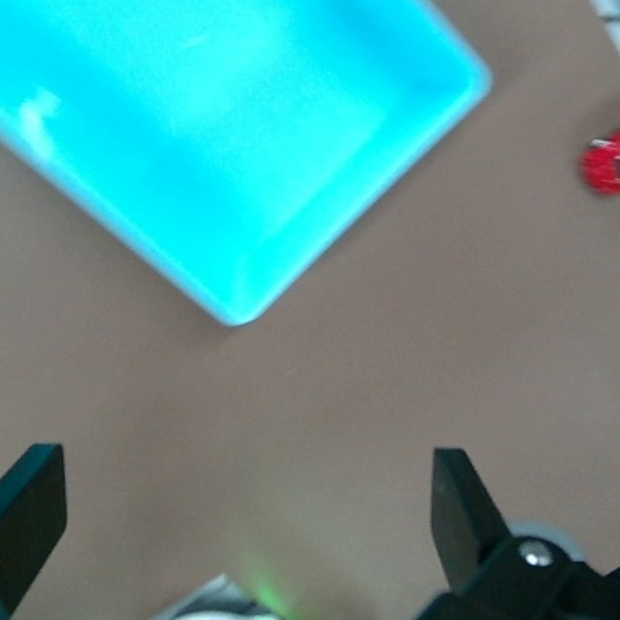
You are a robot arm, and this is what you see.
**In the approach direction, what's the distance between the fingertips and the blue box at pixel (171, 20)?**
It's 33.9 centimetres.

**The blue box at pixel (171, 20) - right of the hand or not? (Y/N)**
N.

